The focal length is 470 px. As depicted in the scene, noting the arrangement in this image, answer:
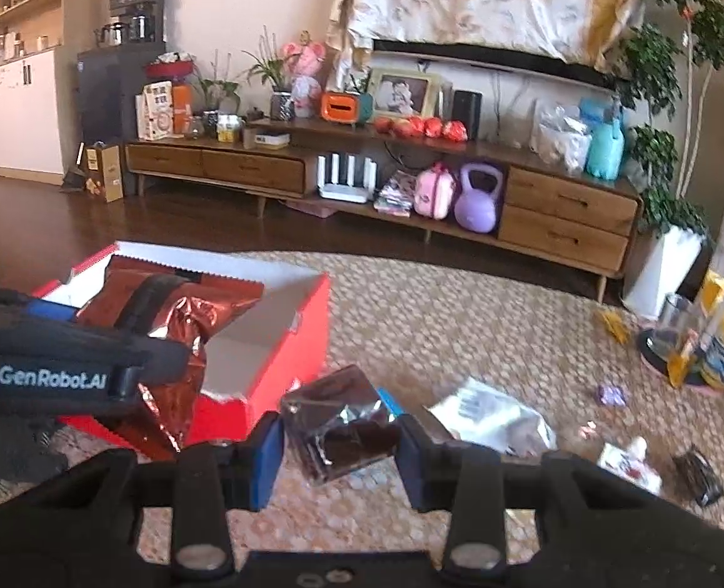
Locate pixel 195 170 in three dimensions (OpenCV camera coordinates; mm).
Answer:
(-829, -625, 2180)

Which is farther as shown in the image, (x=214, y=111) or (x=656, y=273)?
(x=214, y=111)

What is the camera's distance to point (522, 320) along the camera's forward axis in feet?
2.070

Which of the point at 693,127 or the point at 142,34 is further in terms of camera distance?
the point at 142,34

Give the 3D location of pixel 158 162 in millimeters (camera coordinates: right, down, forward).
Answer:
(-1072, -709, 2245)

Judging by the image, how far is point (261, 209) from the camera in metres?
2.184

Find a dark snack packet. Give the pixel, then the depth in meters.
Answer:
[344, 425], 0.130 meters

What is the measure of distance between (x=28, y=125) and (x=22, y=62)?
492 mm

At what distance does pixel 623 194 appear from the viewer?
1474 mm

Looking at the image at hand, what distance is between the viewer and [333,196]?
6.649ft

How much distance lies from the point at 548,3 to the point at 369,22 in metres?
0.751

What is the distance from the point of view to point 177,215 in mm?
2193

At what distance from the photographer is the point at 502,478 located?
0.081 metres

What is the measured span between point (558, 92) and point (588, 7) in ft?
1.360

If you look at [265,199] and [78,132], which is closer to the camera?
[265,199]

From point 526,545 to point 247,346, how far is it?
0.366 metres

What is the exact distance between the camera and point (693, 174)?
1463 mm

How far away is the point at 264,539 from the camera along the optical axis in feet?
1.036
